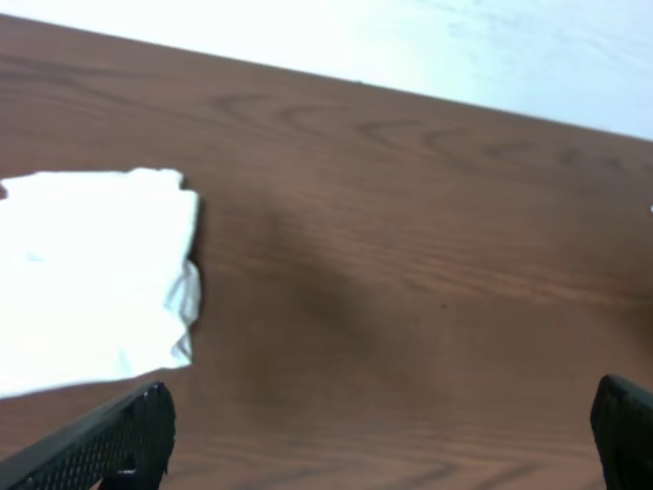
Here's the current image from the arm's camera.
(1) does the gripper need to shift left to line up with the white cloth near column 76, row 317
Solution: yep
